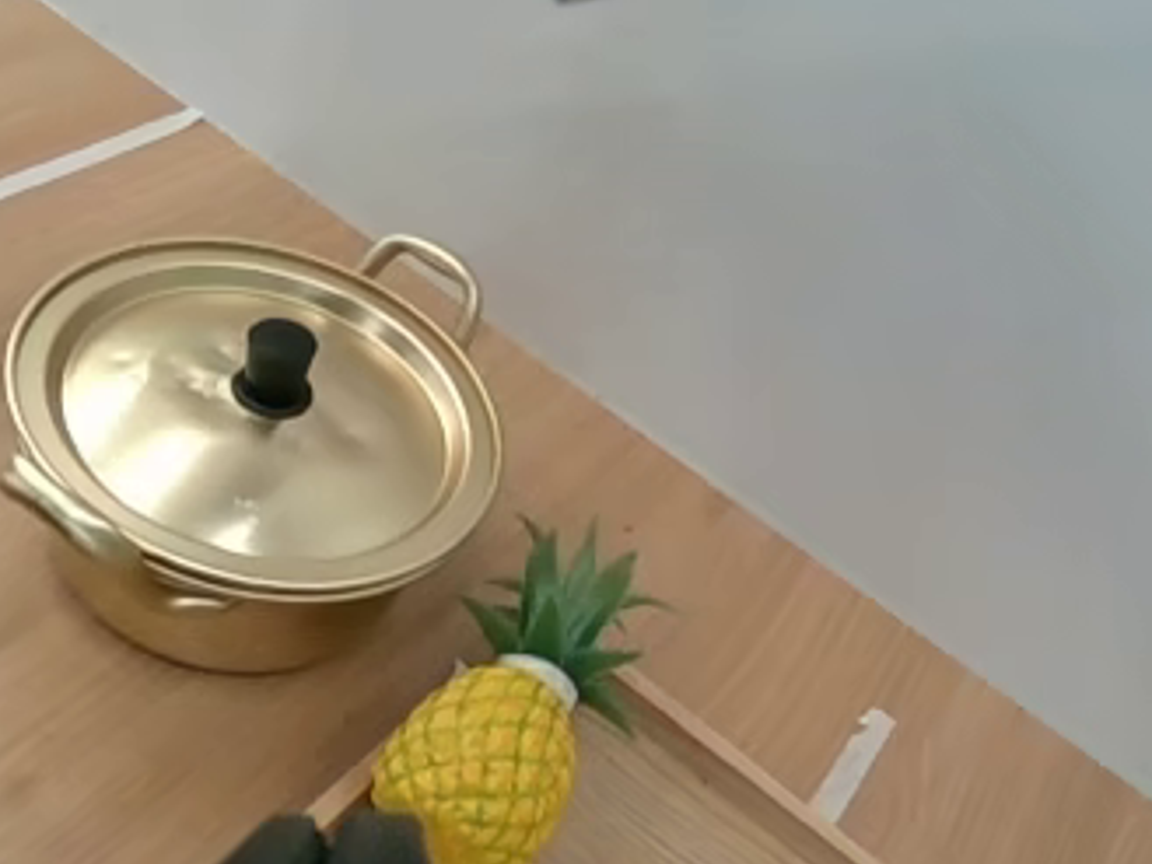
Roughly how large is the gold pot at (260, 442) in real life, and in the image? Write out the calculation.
Physical size ≈ 16.3 cm
Opposite edges: (15, 459), (498, 452)
Size in pixels = sqrt((498 - 15)^2 + (459 - 452)^2) = 483 px
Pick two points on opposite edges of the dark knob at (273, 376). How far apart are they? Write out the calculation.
Physical size ≈ 3.3 cm
Opposite edges: (268, 418), (280, 320)
Size in pixels = sqrt((280 - 268)^2 + (418 - 320)^2) = 99 px
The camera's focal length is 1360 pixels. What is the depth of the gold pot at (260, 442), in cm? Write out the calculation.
Distance from the camera = focal length * physical size / size in pixels = 1360 * 16.3 / 483 = 45.9 cm
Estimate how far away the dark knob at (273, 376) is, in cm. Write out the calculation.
Distance from the camera = focal length * physical size / size in pixels = 1360 * 3.3 / 99 = 45.3 cm
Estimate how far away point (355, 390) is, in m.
0.483
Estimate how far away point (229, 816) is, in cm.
43.4
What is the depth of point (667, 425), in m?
0.626
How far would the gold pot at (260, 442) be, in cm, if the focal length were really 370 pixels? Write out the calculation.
Distance from the camera = focal length * physical size / size in pixels = 370 * 16.3 / 483 = 12.5 cm
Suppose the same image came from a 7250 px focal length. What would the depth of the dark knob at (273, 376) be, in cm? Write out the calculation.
Distance from the camera = focal length * physical size / size in pixels = 7250 * 3.3 / 99 = 241.7 cm
